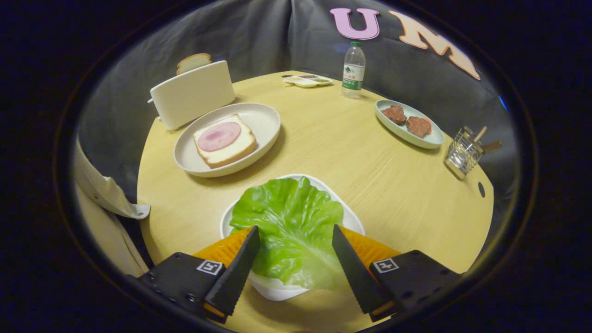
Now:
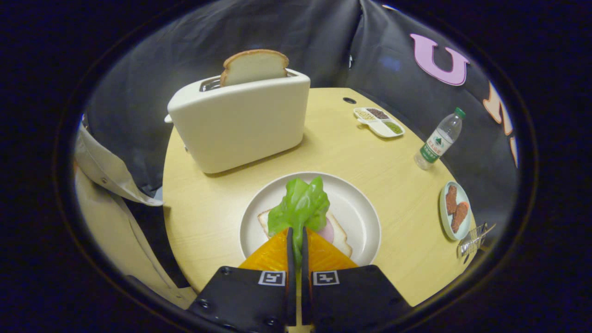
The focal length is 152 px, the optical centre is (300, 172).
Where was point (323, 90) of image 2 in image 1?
[267, 75]
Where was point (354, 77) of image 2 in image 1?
[295, 61]
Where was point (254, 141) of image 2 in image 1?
[199, 101]
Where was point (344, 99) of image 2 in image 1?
[282, 76]
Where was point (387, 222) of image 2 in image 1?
[303, 127]
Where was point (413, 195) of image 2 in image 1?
[337, 112]
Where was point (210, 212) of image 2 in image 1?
[172, 149]
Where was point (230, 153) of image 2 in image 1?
[186, 111]
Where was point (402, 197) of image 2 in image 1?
[322, 113]
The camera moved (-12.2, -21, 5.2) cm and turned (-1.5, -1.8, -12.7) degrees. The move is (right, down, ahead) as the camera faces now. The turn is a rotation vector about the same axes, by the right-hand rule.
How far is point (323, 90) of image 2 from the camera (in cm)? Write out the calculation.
Match in image 1: (267, 75)
Lens distortion: too large to triangulate
Depth ≈ 54.8 cm
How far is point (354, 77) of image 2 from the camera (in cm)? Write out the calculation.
Match in image 1: (295, 61)
Lens distortion: too large to triangulate
Depth ≈ 62.9 cm
